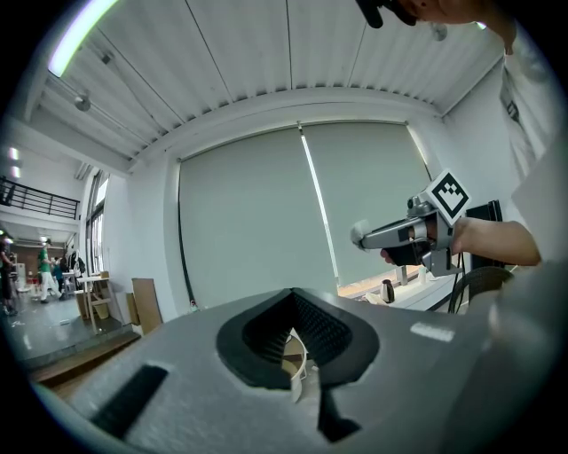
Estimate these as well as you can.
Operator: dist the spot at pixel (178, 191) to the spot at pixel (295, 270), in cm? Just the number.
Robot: 179.9
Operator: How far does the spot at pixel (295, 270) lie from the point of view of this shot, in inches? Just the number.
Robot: 51.2
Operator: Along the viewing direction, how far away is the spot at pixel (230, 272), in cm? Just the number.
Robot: 135.1
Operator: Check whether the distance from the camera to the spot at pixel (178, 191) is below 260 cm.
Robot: Yep
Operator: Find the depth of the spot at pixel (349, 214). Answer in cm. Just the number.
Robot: 131.3
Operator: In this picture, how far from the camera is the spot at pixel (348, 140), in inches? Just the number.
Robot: 54.1
